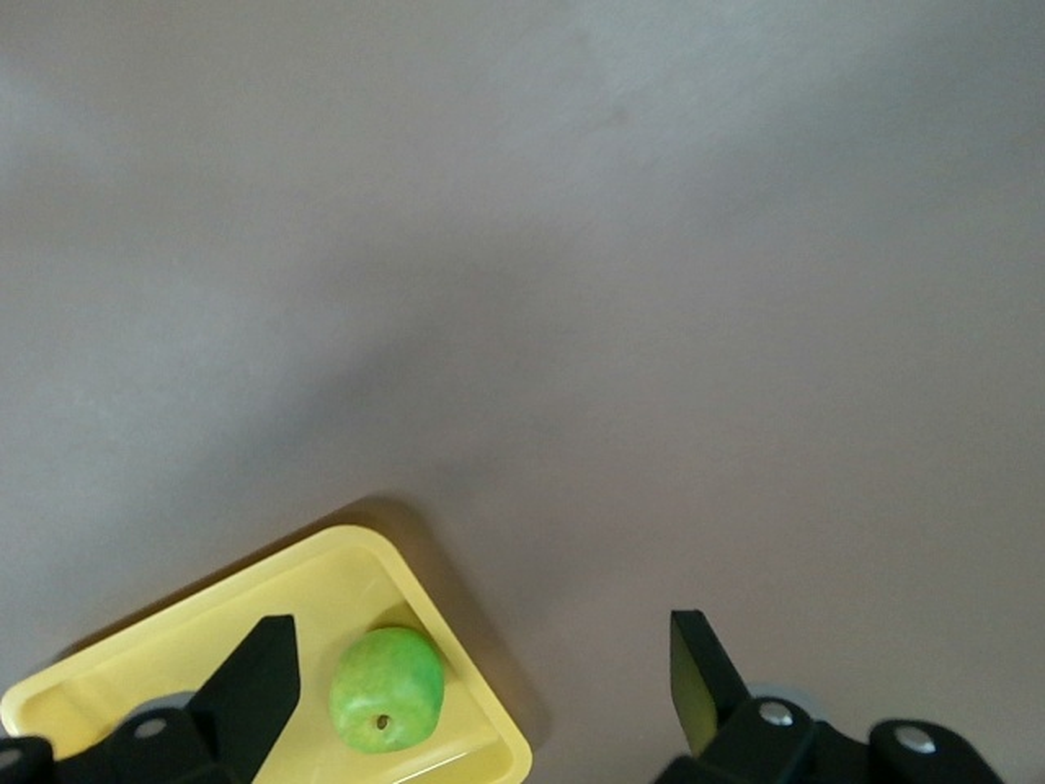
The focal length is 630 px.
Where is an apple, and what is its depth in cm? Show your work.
Pixel: (387, 688)
Endpoints: (330, 690), (444, 690)
Span in the image = 444 - 330 = 114 px
Physical span ≈ 7.7 cm
Distance = focal length × physical span / span in the image = 630 × 7.7 / 114 = 42.6 cm
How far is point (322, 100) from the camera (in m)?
0.366
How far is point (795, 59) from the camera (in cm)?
36.4
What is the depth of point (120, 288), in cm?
39.7
